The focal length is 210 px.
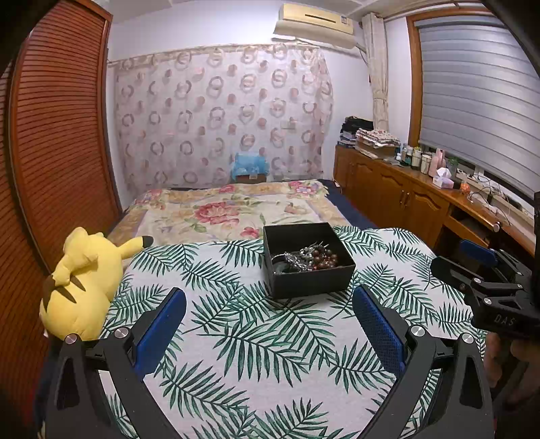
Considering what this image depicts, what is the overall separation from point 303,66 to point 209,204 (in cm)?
173.2

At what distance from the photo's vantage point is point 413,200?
120.2cm

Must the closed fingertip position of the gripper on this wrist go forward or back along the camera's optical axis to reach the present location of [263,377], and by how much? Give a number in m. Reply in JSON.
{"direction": "forward", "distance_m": 0.072}

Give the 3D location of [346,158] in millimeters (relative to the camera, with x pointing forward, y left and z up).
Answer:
(2000, -810, 755)

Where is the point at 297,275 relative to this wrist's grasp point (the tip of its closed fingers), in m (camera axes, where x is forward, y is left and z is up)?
(0.152, -0.039, -0.028)

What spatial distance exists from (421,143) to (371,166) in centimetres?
61.0

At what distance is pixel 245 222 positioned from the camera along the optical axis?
3.553ft

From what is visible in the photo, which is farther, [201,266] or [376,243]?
[376,243]

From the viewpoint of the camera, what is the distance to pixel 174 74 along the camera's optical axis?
56.57 inches

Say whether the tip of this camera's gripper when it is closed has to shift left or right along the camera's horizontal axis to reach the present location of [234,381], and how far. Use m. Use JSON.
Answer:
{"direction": "left", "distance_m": 0.042}

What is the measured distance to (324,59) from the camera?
5.253 feet

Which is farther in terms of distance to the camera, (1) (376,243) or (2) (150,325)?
(1) (376,243)

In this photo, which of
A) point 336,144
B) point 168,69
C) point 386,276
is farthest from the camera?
point 336,144

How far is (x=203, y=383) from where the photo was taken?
0.188 m

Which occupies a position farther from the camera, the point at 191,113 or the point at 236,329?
the point at 191,113

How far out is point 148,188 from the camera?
1.957 meters

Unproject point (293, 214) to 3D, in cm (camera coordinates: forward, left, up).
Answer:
(115.5, -12.8, 8.6)

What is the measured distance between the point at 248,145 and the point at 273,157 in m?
0.293

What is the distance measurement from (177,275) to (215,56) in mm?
2112

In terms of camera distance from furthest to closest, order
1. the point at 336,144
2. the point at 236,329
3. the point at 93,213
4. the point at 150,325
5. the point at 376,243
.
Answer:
1. the point at 336,144
2. the point at 93,213
3. the point at 376,243
4. the point at 236,329
5. the point at 150,325

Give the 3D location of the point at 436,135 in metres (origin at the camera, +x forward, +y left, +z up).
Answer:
(1.241, -1.458, 0.832)

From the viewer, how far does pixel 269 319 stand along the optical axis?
27.7 cm

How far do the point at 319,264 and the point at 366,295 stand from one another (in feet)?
0.819

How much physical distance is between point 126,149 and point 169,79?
33.51 inches

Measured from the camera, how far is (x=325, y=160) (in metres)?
2.233

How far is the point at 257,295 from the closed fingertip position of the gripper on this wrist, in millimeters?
198

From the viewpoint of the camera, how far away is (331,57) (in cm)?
159.7
